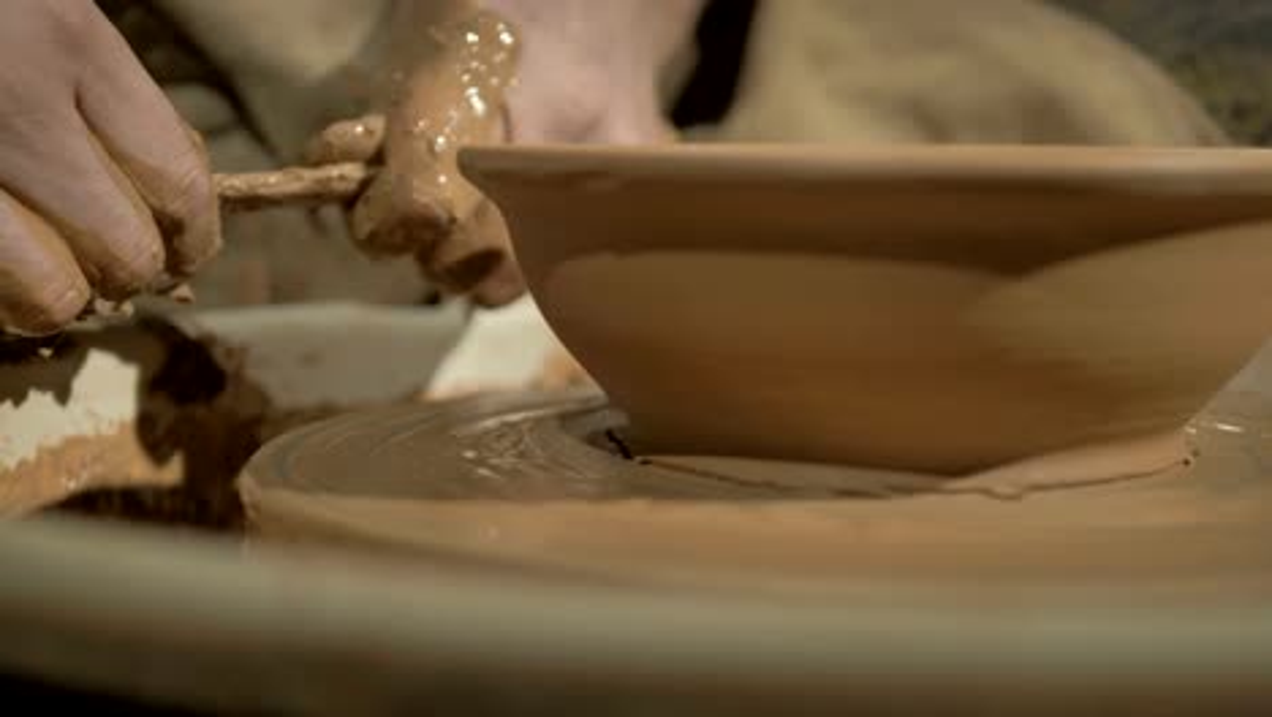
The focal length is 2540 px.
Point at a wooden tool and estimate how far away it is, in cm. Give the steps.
Position in the image: (292, 186)
Edge pixels: (218, 194), (373, 177)
Size in the image = √((373 − 218)² + (194 − 177)²) = 156 px
Physical size ≈ 5.5 cm
Depth = focal length × physical size ÷ size in the image = 2540 × 5.5 ÷ 156 = 89.6 cm
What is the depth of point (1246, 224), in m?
0.689
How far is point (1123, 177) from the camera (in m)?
0.661
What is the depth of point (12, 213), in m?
0.812
